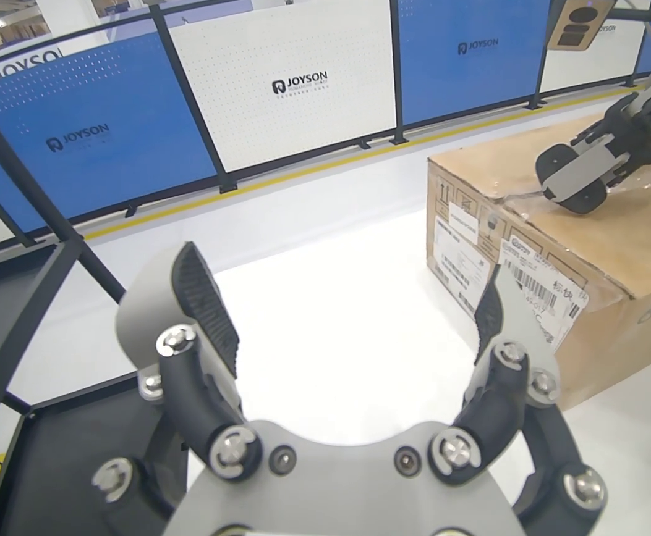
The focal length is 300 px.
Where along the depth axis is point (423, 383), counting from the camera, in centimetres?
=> Approximately 30 centimetres
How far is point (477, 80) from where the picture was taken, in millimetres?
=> Approximately 2405 millimetres
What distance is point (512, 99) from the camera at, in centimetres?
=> Approximately 259 centimetres
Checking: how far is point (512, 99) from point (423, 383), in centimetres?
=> Approximately 333 centimetres
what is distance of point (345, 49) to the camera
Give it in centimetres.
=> Approximately 204 centimetres
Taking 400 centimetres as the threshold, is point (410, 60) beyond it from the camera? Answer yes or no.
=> No
